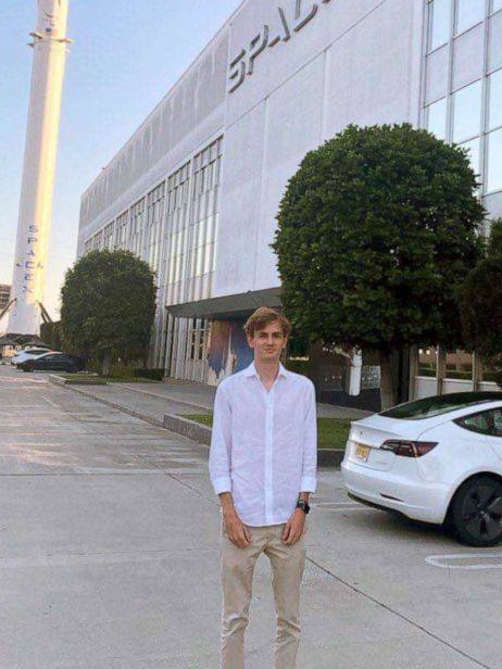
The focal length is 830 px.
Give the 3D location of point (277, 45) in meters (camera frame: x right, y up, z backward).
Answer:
(1.09, 11.99, -33.77)

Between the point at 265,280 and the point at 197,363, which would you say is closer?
the point at 265,280

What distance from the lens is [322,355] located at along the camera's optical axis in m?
29.1

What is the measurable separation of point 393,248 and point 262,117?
21270mm

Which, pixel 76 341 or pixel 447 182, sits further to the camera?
pixel 76 341

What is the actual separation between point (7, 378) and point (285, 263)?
2671cm

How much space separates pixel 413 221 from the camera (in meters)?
15.3

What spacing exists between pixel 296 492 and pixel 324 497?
22.3 feet

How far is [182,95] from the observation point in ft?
167

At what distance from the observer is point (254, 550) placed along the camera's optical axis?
3.91 metres

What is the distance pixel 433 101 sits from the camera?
21.4 m

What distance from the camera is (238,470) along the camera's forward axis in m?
3.94

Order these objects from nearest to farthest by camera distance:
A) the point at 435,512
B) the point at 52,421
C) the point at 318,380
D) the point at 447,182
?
the point at 435,512 < the point at 447,182 < the point at 52,421 < the point at 318,380

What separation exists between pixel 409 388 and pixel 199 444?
25.3 feet

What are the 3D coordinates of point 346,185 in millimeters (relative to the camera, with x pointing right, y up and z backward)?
(1765, 2773, -15291)

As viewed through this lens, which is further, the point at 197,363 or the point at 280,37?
the point at 197,363

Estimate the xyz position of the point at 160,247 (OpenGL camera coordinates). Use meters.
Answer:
(-5.85, 5.65, -53.69)

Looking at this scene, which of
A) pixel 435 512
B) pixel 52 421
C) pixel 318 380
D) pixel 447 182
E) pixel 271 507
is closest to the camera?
pixel 271 507

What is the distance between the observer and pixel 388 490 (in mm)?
7972

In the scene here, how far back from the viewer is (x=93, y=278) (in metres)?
46.7

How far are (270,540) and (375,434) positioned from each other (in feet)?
14.8

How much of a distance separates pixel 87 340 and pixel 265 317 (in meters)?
42.7

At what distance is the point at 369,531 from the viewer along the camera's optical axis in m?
8.51
